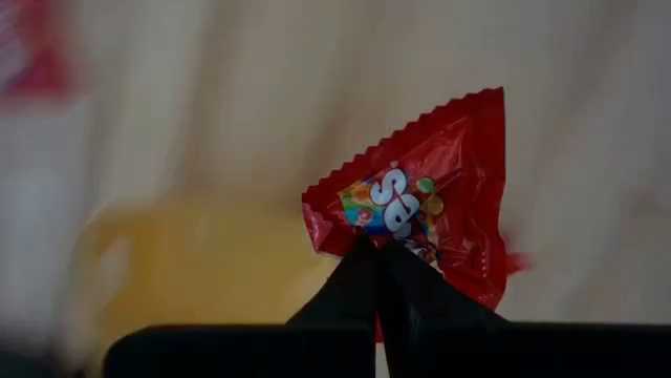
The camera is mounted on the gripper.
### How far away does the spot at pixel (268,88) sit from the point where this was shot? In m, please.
0.21 m

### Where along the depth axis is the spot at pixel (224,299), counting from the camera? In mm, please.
240 mm

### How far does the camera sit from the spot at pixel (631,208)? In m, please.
0.20 m

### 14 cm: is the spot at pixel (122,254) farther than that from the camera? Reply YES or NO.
YES

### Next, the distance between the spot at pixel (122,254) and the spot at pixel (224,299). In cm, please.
8 cm

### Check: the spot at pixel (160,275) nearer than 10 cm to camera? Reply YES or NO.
NO

